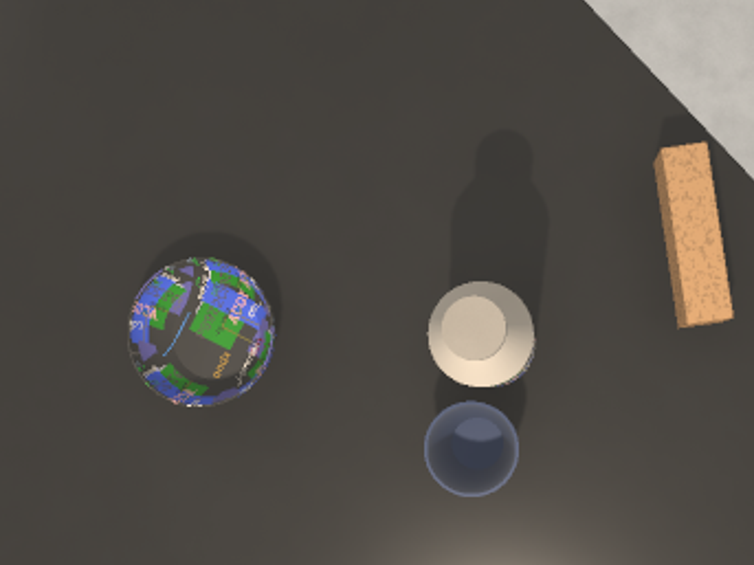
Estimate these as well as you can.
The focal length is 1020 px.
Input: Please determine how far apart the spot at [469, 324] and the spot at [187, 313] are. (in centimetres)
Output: 26.2
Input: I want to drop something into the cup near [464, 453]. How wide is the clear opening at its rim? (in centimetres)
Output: 5.1
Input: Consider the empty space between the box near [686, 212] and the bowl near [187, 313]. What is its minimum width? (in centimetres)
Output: 24.8
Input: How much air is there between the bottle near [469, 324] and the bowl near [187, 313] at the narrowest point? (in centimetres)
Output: 10.5
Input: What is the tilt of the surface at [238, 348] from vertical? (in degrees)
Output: 90
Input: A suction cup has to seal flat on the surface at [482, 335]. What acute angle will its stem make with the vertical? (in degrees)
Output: 0
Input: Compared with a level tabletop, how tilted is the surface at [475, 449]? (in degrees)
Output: 0
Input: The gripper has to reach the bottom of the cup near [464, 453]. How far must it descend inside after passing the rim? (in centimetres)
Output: 5.7
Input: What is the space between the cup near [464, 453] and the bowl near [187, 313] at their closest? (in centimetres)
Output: 11.1
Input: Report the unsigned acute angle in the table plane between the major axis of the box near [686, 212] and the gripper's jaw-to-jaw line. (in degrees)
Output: 83
